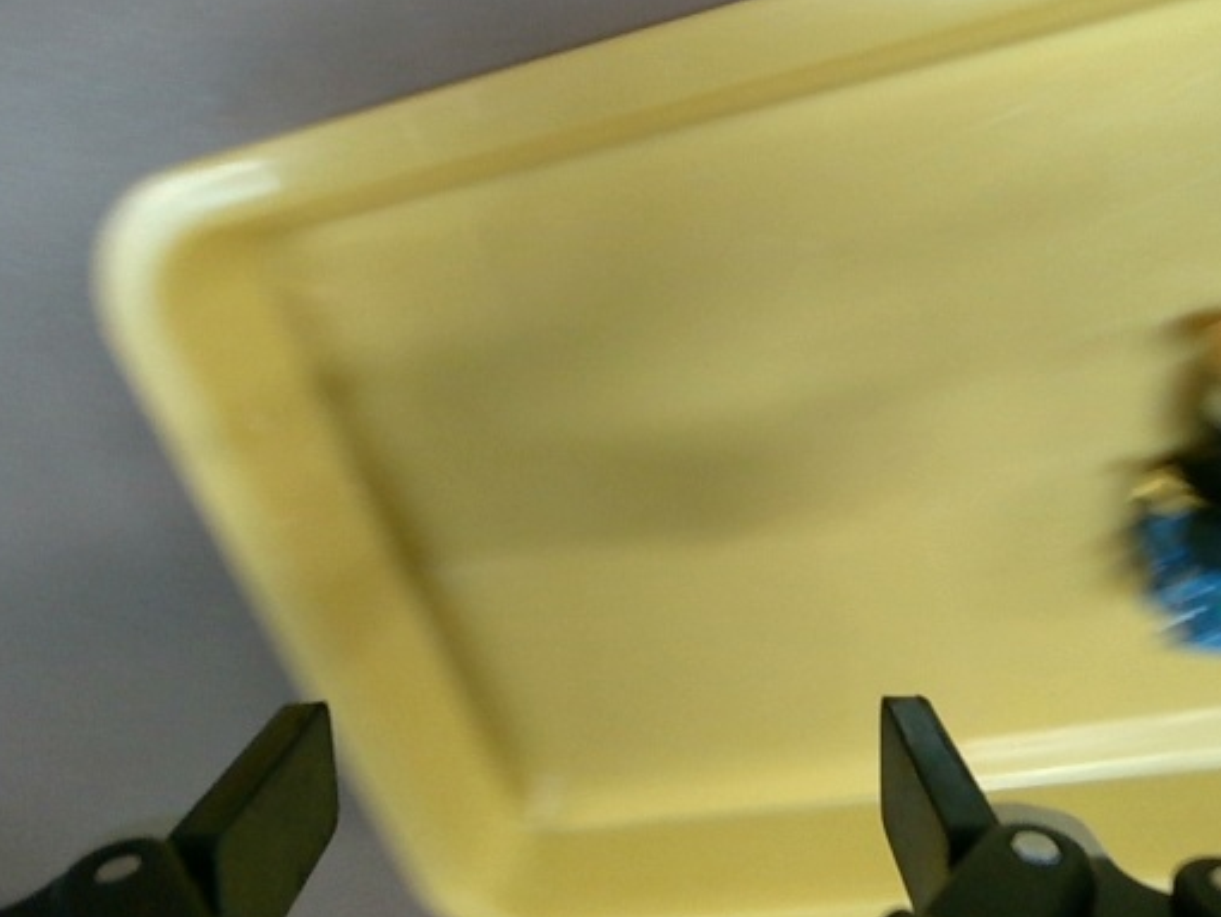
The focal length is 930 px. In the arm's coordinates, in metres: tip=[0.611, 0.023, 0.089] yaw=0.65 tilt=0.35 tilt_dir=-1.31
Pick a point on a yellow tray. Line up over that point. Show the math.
Yellow tray: at (666, 396)
Spot straight below the gripper: (671, 458)
Offset right in the image ≈ -0.001 m
Offset up in the image ≈ 0.018 m
Image right, in the arm's axes = (cos(yaw), sin(yaw)) = (cos(0.65), sin(0.65)) = (0.796, 0.605)
Image up, in the arm's axes = (-sin(yaw), cos(yaw)) = (-0.605, 0.796)
Move = offset right · image right + offset up · image up = -0.001 · (0.796, 0.605) + 0.018 · (-0.605, 0.796) = (-0.012, 0.014) m
Target = tip + move = (0.611, 0.023) + (-0.012, 0.014) = (0.599, 0.037) m
Length of the move = √((-0.012)² + 0.014²) = 0.018 m
Lined up before the move (within 0.02 m)? 0.018 < 0.02, so yes
